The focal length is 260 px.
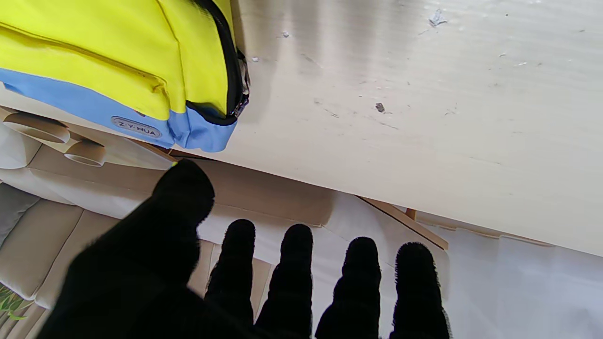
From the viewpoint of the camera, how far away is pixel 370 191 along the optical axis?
48.0 centimetres

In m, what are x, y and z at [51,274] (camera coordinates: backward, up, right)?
(-0.543, -0.214, -0.511)

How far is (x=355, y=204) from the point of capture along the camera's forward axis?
559 mm

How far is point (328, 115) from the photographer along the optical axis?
298mm

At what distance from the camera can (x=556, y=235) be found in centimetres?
40.7

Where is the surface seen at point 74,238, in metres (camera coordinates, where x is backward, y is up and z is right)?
(-0.598, -0.150, -0.503)

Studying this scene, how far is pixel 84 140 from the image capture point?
0.75 m

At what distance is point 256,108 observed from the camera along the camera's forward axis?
33.3 cm

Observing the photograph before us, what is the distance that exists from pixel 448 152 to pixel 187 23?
291 millimetres

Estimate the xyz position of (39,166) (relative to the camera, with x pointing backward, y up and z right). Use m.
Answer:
(-0.727, 0.024, -0.715)

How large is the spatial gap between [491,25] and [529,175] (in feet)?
0.69

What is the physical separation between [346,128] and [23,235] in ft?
2.63

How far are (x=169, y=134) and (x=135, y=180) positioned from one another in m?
0.41

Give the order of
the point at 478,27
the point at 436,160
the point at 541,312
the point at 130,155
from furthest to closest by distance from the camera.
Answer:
1. the point at 130,155
2. the point at 541,312
3. the point at 436,160
4. the point at 478,27

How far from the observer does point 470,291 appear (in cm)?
49.9

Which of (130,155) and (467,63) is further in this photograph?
(130,155)

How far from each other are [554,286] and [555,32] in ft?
1.85

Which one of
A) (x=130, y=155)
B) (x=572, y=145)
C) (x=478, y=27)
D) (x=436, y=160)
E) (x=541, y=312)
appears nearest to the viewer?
(x=478, y=27)

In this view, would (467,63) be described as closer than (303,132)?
Yes

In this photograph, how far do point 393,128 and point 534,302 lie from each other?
49.2cm

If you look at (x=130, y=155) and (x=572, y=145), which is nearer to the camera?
(x=572, y=145)

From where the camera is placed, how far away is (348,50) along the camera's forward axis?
0.21m

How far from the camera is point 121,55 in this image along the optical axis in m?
0.23
